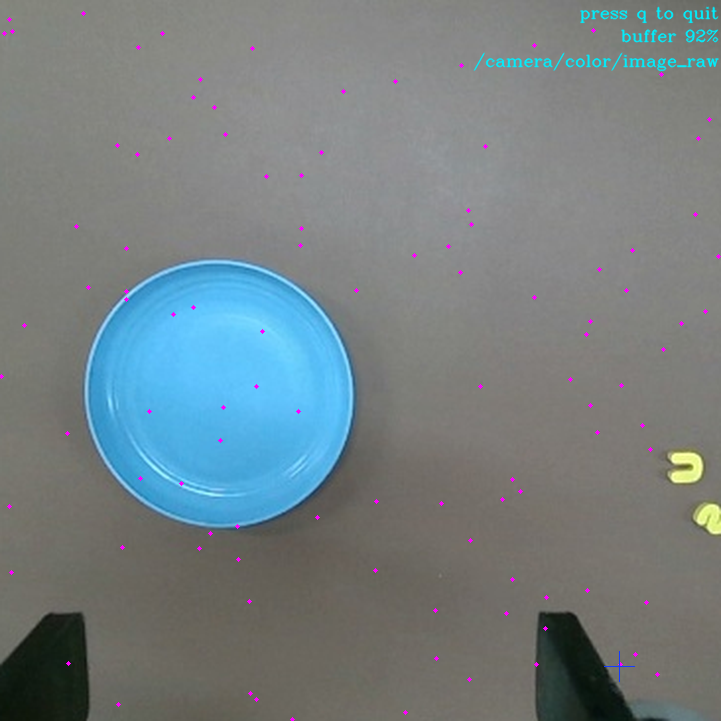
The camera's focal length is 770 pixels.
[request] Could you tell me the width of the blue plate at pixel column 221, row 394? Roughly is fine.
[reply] 199 mm.
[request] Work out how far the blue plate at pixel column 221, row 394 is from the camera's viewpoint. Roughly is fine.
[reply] 580 mm.
